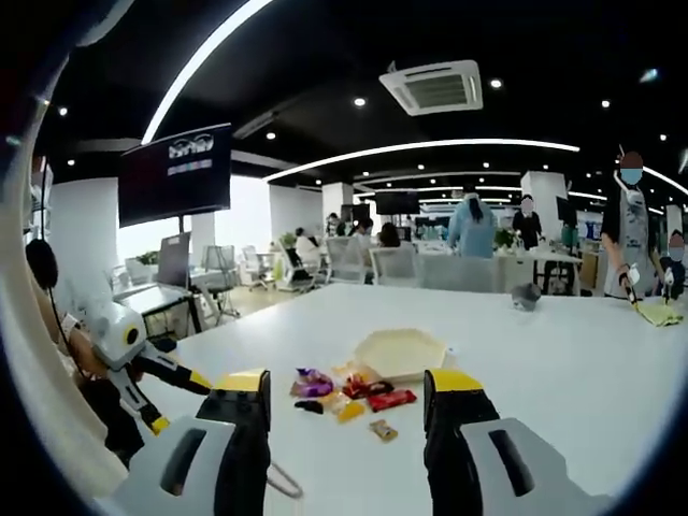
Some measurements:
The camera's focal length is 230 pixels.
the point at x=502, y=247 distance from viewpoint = 2.574 m
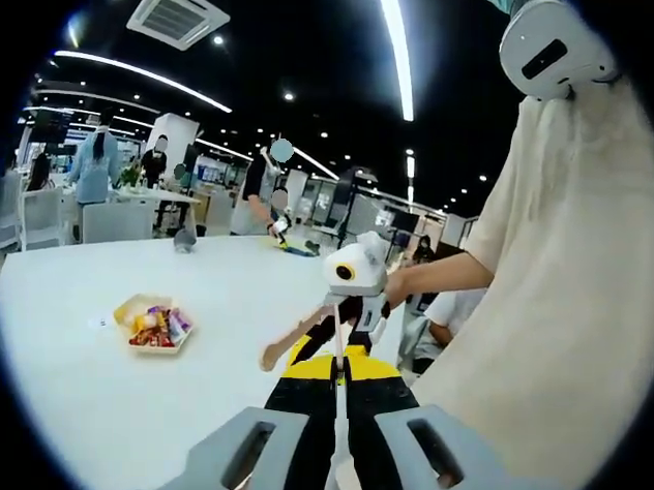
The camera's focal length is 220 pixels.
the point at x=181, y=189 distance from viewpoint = 3.214 m
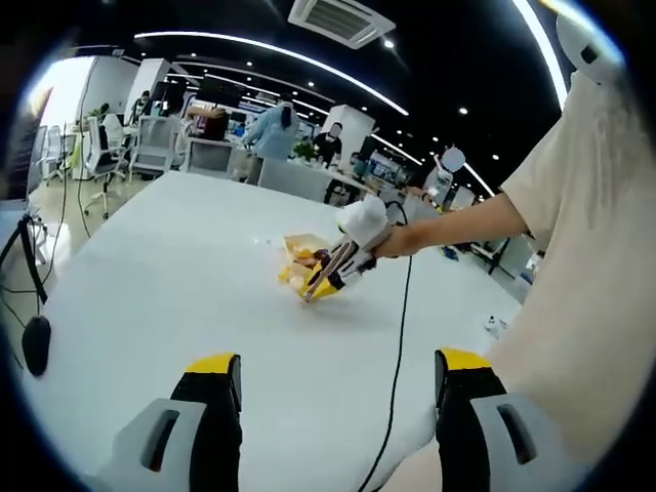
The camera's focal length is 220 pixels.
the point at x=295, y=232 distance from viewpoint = 0.724 m
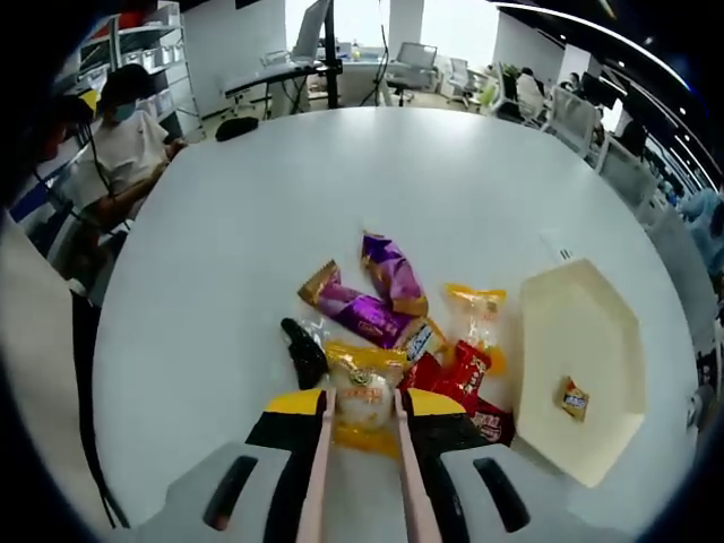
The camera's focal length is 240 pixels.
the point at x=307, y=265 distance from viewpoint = 0.199 m
